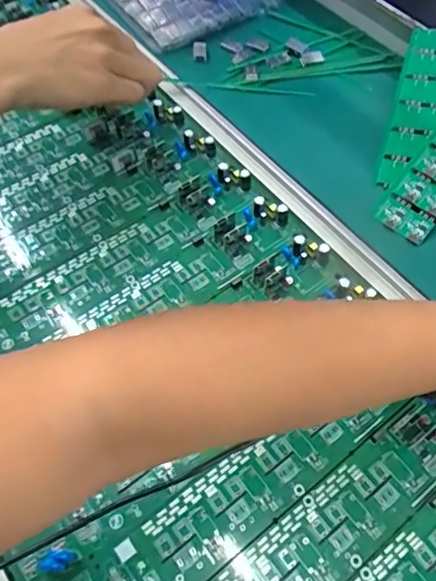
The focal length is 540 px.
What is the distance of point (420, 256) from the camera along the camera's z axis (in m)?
0.417

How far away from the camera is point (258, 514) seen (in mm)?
328

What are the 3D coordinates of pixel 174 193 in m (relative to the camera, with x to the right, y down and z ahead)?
(-0.038, -0.085, 0.471)

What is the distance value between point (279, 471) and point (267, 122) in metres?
0.342

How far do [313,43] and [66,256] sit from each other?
0.344 metres

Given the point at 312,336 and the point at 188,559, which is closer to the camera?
the point at 312,336

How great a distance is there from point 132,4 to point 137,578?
60.3 centimetres

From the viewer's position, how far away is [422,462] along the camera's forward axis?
0.336 metres

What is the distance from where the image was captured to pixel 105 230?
46.2 centimetres

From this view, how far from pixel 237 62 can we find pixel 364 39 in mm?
142

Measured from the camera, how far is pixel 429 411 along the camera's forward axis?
1.153ft

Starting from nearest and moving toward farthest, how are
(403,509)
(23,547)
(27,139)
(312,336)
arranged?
(312,336)
(23,547)
(403,509)
(27,139)

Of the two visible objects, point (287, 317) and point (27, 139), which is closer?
point (287, 317)

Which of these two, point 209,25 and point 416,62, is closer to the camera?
point 416,62

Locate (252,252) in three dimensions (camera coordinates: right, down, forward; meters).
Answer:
(0.028, -0.031, 0.436)

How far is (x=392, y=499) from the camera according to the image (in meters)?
0.327

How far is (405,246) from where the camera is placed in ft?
1.372

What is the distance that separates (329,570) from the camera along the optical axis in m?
0.309

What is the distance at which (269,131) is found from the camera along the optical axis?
1.748ft

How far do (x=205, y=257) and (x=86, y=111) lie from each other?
0.230 m

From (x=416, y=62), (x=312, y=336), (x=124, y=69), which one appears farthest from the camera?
(x=416, y=62)

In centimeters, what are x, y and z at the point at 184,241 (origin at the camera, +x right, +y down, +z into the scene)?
(-2.7, -4.1, 44.4)

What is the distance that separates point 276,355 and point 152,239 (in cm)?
25.7
